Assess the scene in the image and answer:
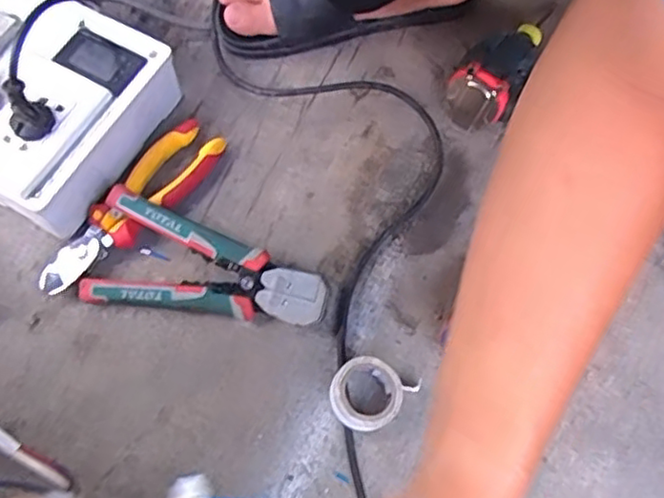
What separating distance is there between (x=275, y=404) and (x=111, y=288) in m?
0.167

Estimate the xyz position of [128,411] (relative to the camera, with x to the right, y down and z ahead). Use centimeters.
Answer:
(-16.5, 13.2, 53.2)

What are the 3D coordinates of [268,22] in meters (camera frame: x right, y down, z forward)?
(-0.062, -0.223, 0.645)

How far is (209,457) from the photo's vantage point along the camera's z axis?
515 mm

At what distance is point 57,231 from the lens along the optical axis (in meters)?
0.573

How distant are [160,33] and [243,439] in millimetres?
428

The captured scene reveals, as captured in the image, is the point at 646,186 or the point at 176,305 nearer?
the point at 646,186

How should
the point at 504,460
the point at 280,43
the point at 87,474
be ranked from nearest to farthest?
the point at 504,460 < the point at 87,474 < the point at 280,43

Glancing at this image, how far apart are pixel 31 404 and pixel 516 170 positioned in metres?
0.427

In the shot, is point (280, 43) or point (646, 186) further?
point (280, 43)

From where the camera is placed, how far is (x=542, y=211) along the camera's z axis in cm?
32.0

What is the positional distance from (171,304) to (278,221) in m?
0.120

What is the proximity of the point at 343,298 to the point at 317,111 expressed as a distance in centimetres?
19.5

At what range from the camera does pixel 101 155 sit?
0.564 metres

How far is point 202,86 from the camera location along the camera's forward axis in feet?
2.159

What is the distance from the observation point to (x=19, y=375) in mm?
545

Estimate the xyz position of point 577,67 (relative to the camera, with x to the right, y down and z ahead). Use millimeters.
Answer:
(121, -89, 323)

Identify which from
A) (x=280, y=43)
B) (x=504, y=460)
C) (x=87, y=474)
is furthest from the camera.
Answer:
(x=280, y=43)

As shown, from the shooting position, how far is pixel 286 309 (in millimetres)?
539

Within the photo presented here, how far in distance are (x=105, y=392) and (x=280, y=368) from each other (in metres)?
0.144

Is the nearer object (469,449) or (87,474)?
(469,449)

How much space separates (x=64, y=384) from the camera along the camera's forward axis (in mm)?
541

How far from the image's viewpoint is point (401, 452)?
518 mm
